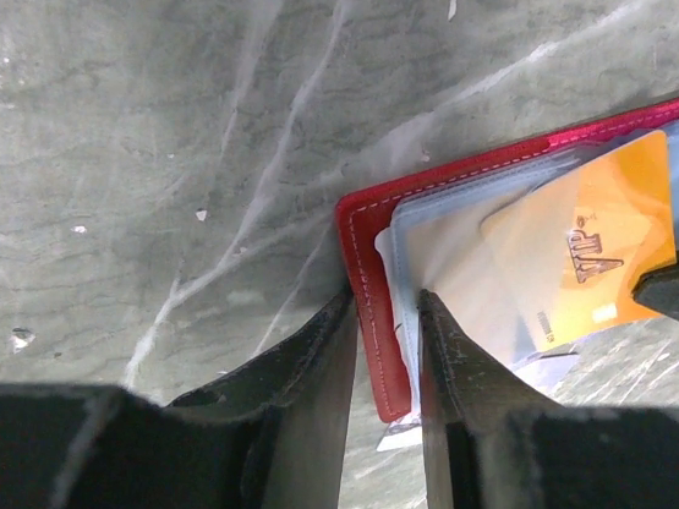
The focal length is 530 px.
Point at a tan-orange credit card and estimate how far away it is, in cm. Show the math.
Pixel: (580, 235)
Opposite edges: (512, 292), (672, 214)
Apparent span = √((672 - 512)² + (292 - 214)²) = 178 px
Actual span ≈ 5.4 cm
Depth = focal length · actual span / apparent span = 530 · 5.4 / 178 = 16.1 cm
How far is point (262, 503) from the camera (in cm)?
5.9
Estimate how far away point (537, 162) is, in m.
0.137
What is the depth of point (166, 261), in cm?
11.7
